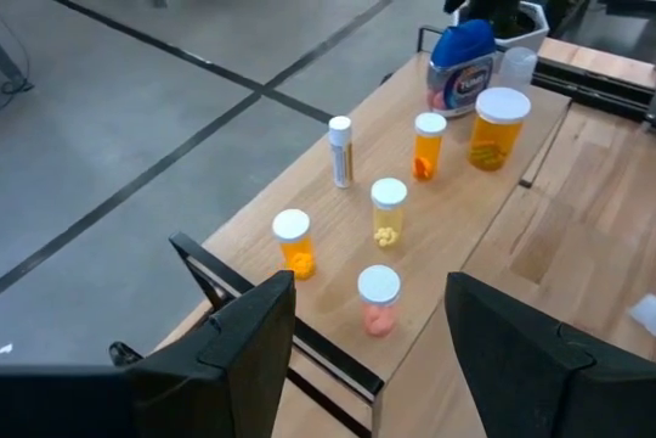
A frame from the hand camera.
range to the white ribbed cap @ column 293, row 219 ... 0.285 m
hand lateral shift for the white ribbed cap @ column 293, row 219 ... 0.046 m to the left
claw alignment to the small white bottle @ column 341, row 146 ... 0.012 m to the left and 0.001 m up
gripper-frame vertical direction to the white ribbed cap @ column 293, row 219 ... down
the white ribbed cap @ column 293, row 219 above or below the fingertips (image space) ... above
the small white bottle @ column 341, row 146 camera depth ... 0.340 m
